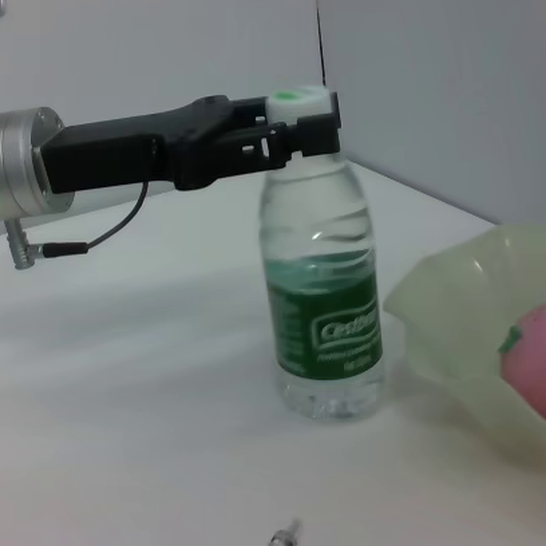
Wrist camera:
Teleop here, how wide is the bottle so I can set the jaws? Answer in millimeters.
That'd be about 56 mm.
I need to know which of the bottle and the fruit plate is farther from the camera.
The fruit plate is deeper.
